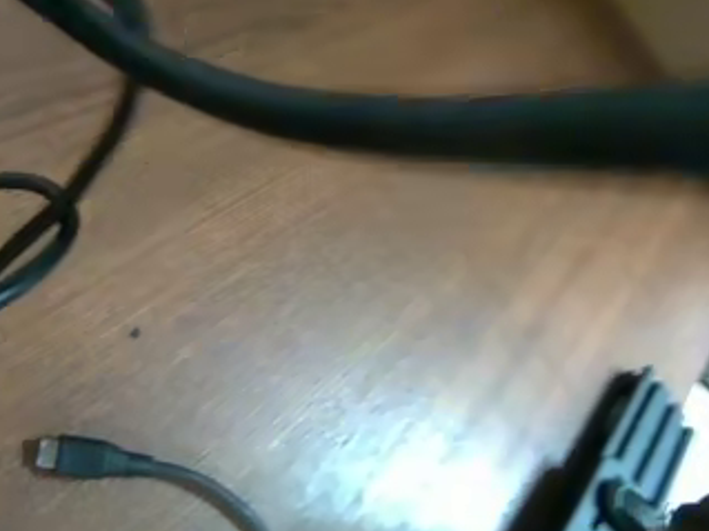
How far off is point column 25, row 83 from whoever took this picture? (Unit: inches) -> Maybe 13.0 inches.
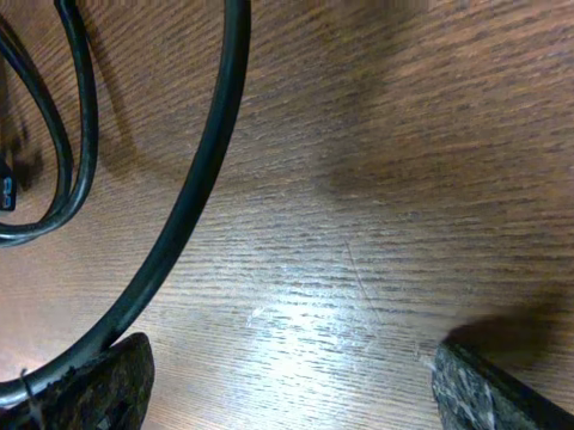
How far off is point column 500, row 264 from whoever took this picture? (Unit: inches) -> Maybe 3.0 inches.
